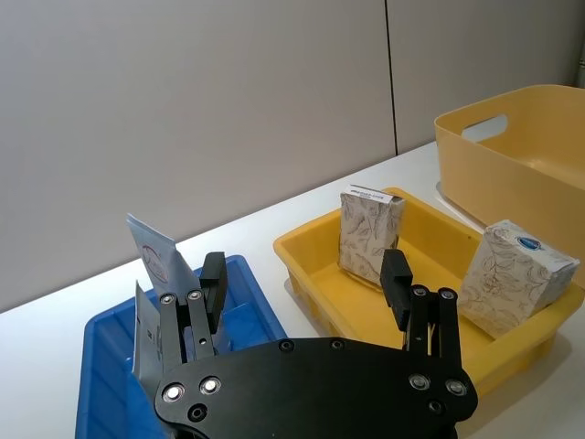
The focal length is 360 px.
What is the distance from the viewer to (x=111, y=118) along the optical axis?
466 millimetres

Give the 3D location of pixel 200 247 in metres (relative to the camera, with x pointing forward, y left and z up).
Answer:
(0.575, 0.145, -0.043)

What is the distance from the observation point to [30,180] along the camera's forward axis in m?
0.452

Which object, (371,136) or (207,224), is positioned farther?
(371,136)

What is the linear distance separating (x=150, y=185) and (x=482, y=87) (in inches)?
27.23

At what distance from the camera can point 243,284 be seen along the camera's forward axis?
41.8 centimetres

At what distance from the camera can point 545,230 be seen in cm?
38.6

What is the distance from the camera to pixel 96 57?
42.9 centimetres

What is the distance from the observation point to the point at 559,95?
520mm

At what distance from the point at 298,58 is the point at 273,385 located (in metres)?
0.530

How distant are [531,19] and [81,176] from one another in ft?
2.875

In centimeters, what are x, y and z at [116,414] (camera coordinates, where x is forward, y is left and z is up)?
(33.1, 16.3, -18.0)

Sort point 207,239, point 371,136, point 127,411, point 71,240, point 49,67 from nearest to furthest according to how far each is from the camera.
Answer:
point 127,411 → point 49,67 → point 71,240 → point 207,239 → point 371,136

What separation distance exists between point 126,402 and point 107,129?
0.332m

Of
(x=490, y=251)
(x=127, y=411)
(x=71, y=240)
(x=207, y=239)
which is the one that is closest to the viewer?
(x=490, y=251)

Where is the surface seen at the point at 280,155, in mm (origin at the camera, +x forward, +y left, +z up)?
(611, 19, 111)

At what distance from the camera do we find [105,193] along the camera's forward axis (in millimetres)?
504

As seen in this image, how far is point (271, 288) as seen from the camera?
0.471 m

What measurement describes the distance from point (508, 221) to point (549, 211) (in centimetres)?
10.9

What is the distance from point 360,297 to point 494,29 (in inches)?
24.47

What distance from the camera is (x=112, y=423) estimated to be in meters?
0.318

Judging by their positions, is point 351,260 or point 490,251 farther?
point 351,260

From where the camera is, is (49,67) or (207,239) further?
(207,239)
